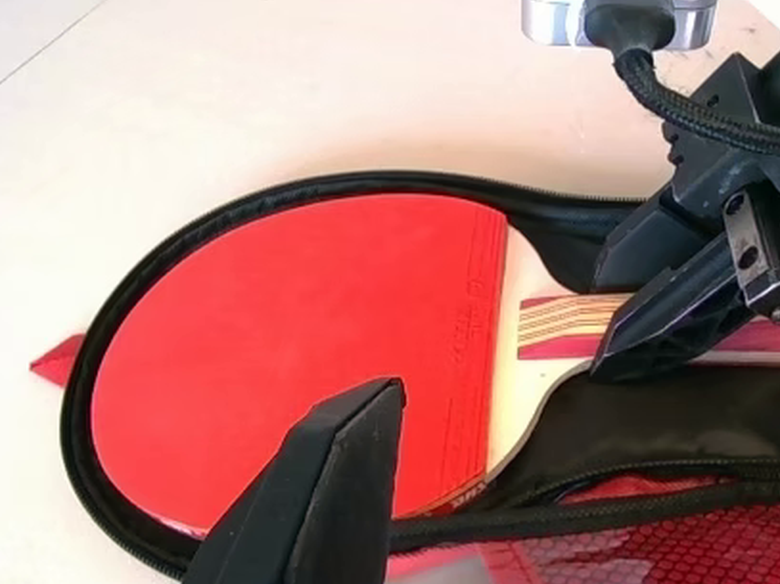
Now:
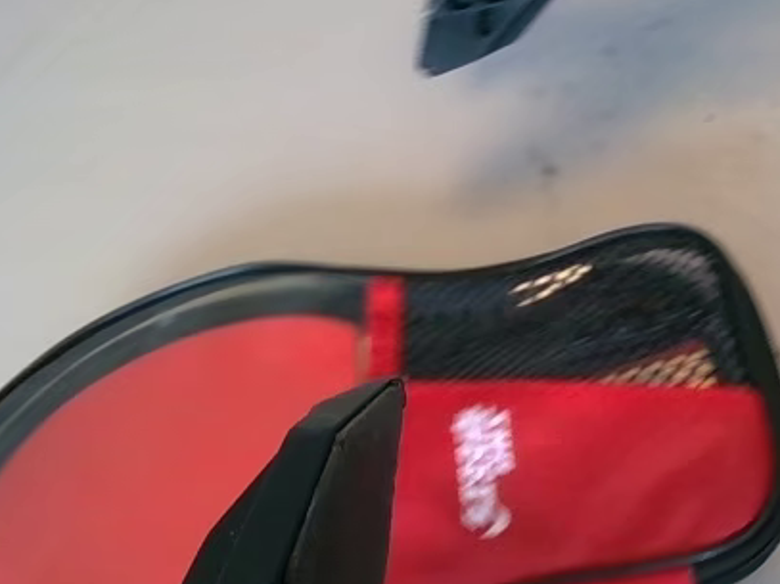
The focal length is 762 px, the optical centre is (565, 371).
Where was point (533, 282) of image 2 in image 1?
hidden
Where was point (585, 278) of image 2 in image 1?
hidden
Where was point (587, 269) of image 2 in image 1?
hidden
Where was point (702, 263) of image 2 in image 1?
out of view
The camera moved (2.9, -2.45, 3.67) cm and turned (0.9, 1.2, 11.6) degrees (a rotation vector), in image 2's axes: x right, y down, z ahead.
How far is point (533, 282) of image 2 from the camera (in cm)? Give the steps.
Match in image 1: hidden, so can't triangulate
Estimated depth ≈ 26.1 cm
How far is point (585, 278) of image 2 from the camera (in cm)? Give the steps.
Match in image 1: hidden, so can't triangulate
Estimated depth ≈ 25.7 cm
